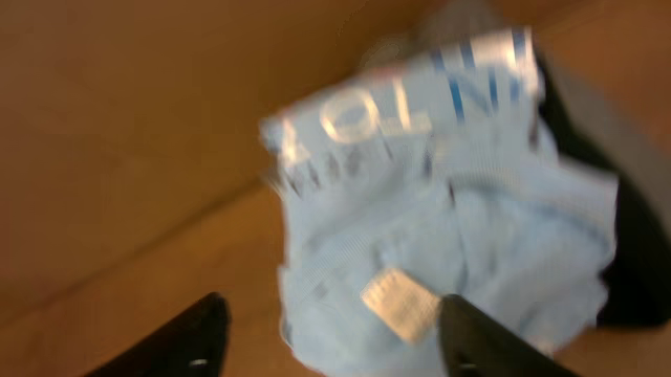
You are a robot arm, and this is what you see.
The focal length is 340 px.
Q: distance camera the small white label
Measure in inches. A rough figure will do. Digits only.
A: 8
